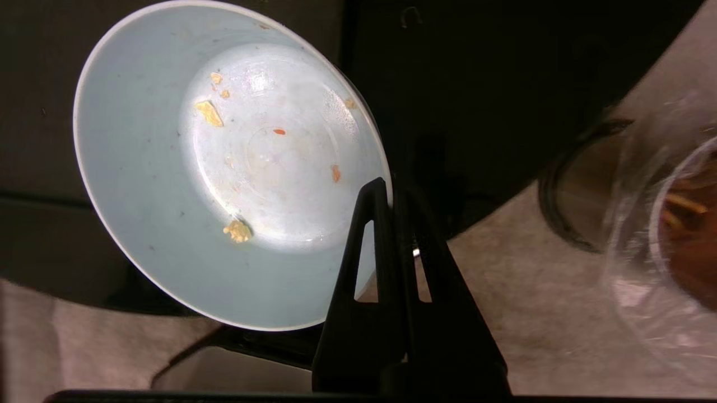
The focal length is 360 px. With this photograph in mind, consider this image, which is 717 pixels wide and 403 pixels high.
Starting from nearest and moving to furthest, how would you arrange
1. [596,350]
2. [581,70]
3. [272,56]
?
[272,56] → [581,70] → [596,350]

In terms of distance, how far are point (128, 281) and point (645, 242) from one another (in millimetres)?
475

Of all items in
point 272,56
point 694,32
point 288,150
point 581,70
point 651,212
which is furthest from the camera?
point 694,32

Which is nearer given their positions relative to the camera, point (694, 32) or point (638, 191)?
point (638, 191)

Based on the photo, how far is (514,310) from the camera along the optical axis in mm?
684

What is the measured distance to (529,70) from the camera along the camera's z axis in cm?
23.8

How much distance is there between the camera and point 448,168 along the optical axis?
0.256m

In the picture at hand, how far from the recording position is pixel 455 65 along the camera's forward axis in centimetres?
24.6

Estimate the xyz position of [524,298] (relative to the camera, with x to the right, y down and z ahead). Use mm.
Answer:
(317, 181, 678)

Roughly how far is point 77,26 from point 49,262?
0.198m

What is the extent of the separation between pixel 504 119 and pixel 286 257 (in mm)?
172

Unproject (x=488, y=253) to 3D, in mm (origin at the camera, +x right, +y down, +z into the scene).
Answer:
(249, 94, 678)

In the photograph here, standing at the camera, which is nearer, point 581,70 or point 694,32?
point 581,70

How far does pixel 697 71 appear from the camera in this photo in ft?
1.909

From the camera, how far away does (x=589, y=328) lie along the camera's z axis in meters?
0.664

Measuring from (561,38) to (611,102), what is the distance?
53 millimetres

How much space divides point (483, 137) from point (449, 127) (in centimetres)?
2.4

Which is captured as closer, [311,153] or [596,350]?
[311,153]

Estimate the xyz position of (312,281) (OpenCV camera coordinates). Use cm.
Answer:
(-2.2, 3.9, 17.9)

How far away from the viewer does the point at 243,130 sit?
7.10 inches

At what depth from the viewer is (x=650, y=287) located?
351mm

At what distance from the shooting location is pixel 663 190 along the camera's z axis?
0.333 meters

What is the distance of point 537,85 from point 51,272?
416 mm
